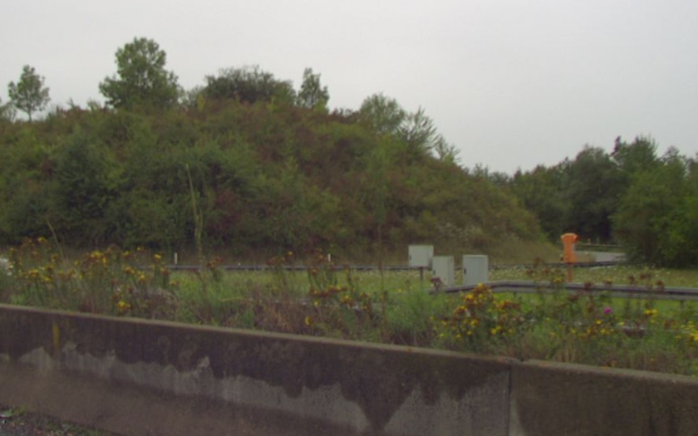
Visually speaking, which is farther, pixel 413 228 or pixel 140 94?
pixel 140 94

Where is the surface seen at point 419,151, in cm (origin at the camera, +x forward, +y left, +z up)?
(7620, -600, 580)

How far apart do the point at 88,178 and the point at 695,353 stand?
54601 millimetres

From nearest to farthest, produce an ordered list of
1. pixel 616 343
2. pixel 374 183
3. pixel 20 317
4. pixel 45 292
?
pixel 616 343 < pixel 20 317 < pixel 45 292 < pixel 374 183

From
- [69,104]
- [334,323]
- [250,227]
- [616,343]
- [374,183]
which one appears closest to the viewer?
[616,343]

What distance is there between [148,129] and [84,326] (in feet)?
179

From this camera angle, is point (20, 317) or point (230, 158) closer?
point (20, 317)

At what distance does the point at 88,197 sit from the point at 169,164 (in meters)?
6.20

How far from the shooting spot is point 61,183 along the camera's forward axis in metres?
54.6

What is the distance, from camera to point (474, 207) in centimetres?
7004

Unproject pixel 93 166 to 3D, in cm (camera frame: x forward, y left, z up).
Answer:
(5535, 1766, 350)

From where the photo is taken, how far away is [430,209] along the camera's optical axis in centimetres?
6763

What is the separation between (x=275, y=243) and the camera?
56.8 m

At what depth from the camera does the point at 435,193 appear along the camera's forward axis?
7031 cm

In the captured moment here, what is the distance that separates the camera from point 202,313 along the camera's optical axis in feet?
20.4

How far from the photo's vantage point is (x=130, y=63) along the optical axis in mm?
73797

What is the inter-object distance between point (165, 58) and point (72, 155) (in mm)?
22481

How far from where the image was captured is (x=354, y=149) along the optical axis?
236ft

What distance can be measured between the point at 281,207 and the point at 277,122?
479 inches

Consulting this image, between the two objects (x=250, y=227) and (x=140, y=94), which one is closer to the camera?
(x=250, y=227)

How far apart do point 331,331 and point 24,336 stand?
2.61 meters

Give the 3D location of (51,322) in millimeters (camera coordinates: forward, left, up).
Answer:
(6193, 2319, -797)

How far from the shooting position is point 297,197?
6057cm
